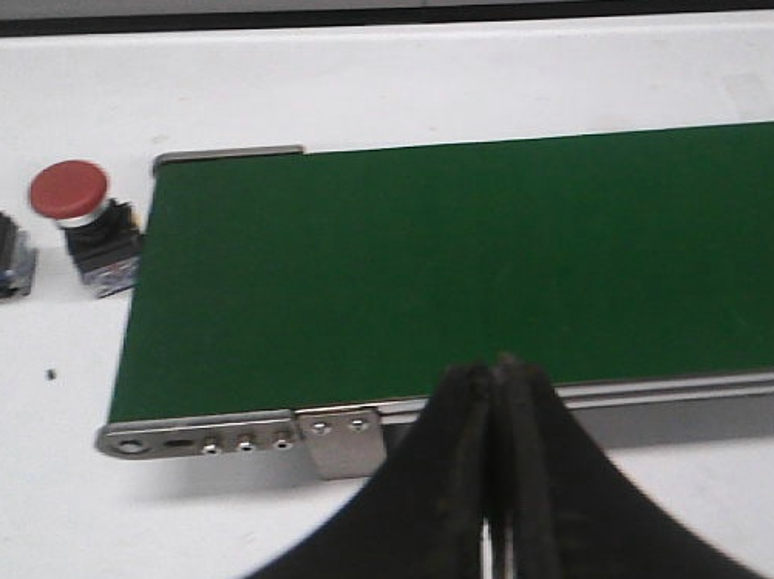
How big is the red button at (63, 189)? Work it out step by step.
Physical size ≈ 3.7 cm
Edge pixels: (30, 189), (107, 189)
Size in pixels = 107 - 30 = 77 px
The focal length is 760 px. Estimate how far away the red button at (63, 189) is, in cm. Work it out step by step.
Depth = focal length · physical size / size in pixels = 760 · 3.7 / 77 = 36.5 cm
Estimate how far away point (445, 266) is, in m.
0.359
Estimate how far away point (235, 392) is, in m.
0.316
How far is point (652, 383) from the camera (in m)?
0.324
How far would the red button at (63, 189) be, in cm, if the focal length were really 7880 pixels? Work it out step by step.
Depth = focal length · physical size / size in pixels = 7880 · 3.7 / 77 = 378.6 cm
